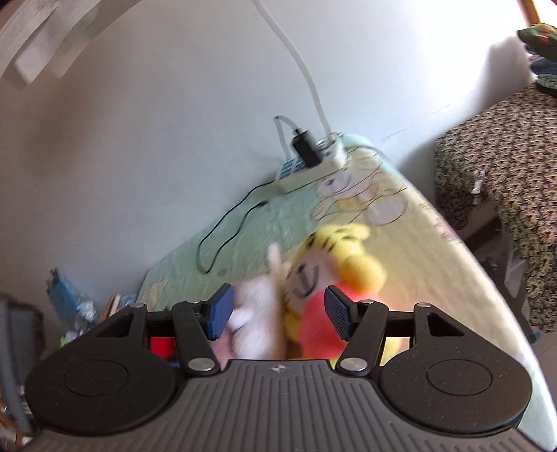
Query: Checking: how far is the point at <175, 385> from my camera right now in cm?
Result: roughly 4.7 cm
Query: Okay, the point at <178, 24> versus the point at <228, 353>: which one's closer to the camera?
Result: the point at <228, 353>
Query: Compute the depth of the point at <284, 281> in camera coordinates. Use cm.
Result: roughly 31.7 cm
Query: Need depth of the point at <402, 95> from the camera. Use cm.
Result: roughly 56.1 cm
